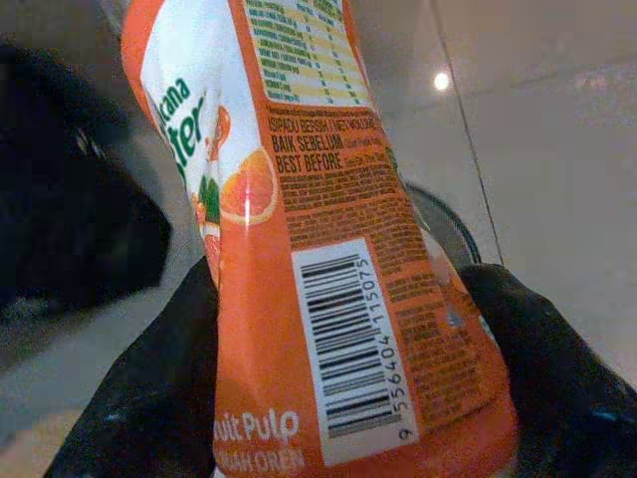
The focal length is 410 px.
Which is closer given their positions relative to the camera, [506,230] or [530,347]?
[530,347]

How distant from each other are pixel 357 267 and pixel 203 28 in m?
0.052

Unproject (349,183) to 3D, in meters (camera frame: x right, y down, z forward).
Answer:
(0.005, -0.009, 0.068)

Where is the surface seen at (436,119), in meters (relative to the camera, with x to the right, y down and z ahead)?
(0.203, -0.209, 0.719)

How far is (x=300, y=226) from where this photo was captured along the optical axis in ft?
0.208

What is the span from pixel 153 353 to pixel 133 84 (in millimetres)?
62

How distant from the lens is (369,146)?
7.2cm

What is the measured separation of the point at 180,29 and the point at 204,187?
0.032 metres

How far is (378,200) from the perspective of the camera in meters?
0.067

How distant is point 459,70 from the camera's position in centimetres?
73.2

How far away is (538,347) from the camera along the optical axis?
64mm

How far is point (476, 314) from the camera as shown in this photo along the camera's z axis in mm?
69

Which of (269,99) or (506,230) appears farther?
(506,230)

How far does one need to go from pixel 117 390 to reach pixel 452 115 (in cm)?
74.6

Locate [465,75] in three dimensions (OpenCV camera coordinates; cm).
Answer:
(25.8, -29.3, 72.8)

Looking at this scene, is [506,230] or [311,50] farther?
[506,230]

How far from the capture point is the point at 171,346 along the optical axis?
63 mm

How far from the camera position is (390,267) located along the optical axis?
2.48 inches

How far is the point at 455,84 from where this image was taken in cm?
72.7

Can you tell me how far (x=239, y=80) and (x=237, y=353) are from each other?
0.149ft
